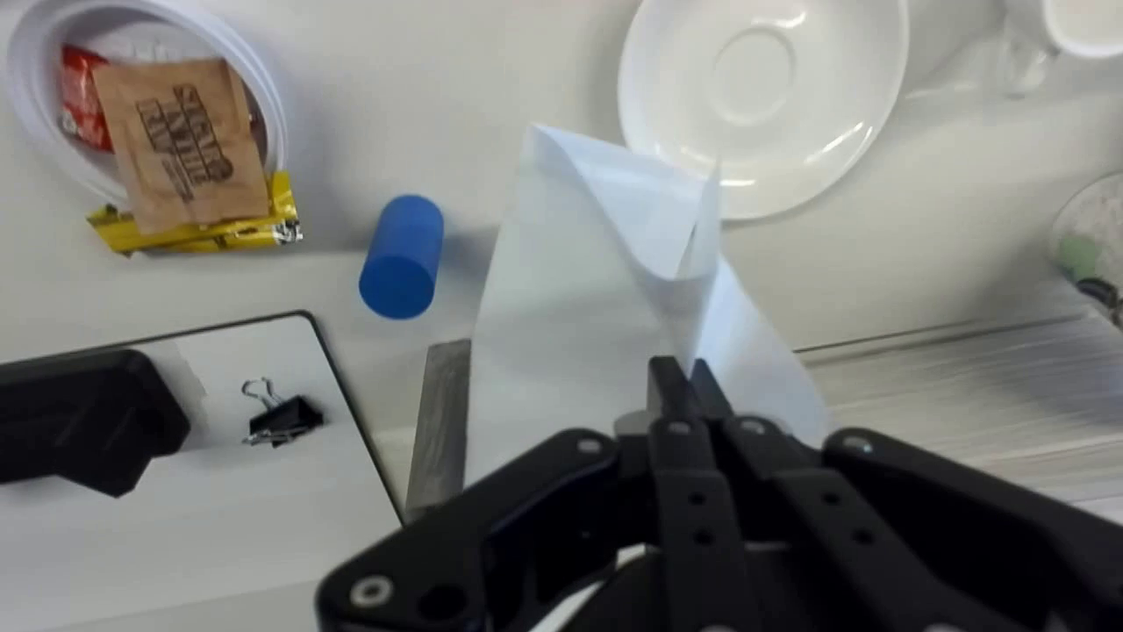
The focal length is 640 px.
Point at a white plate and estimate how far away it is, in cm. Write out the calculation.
Pixel: (761, 77)
Edges: (619, 109), (890, 109)
Size in pixels = 890 - 619 = 271 px
Physical size ≈ 11.7 cm
Distance from the camera = focal length · physical size / size in pixels = 640 · 11.7 / 271 = 27.6 cm
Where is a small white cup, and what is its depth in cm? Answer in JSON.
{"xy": [1050, 27], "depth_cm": 23.4}
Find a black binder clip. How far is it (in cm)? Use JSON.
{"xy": [290, 418], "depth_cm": 33.7}
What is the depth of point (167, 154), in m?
0.245
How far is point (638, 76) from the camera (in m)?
0.260
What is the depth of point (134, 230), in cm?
26.8
